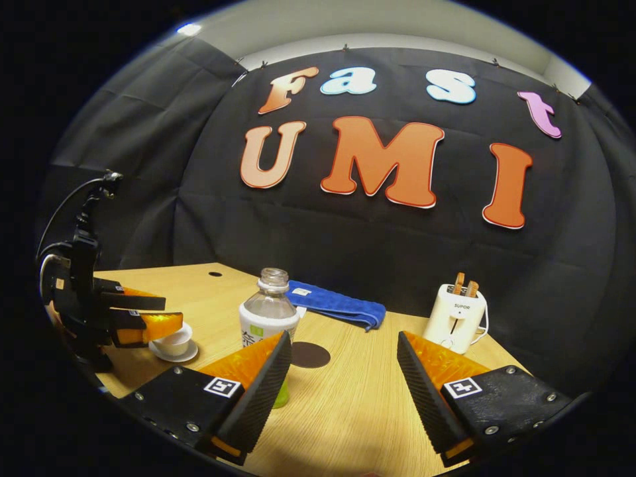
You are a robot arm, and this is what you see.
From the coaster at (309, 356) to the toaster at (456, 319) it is 32cm.
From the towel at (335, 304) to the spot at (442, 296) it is 29cm.
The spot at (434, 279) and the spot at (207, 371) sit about 61cm from each other.
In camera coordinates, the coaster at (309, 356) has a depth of 35cm.
